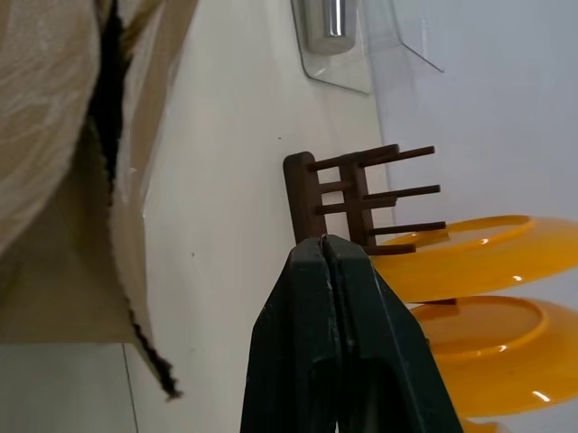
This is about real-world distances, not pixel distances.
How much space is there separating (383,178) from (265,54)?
0.247 m

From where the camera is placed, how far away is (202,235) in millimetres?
232

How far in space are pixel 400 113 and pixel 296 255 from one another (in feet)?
1.477

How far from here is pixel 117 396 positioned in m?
0.166

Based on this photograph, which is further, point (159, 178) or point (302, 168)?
point (302, 168)

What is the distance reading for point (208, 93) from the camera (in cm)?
25.1

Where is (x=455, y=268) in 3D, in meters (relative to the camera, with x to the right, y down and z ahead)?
(0.107, 0.031, 0.222)

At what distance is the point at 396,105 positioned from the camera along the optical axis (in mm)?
478

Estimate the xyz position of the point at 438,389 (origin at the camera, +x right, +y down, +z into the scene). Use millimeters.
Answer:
(24, 27, 56)

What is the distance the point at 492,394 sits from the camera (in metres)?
0.216

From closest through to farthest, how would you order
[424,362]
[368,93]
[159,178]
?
[424,362], [159,178], [368,93]

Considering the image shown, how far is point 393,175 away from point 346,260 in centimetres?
44.3

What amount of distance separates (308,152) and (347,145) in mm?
147

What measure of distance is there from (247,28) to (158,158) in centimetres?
15.8

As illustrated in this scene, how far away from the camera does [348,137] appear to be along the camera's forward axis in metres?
0.447

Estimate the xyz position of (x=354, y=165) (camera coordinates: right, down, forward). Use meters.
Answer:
(0.065, -0.049, 0.333)

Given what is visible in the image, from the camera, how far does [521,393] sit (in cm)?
21.5

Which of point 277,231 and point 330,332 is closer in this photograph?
point 330,332

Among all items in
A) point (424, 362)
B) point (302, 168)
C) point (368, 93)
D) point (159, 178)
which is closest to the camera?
point (424, 362)

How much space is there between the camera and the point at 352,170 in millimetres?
336

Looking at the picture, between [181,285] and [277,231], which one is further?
[277,231]

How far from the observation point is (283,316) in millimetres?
68
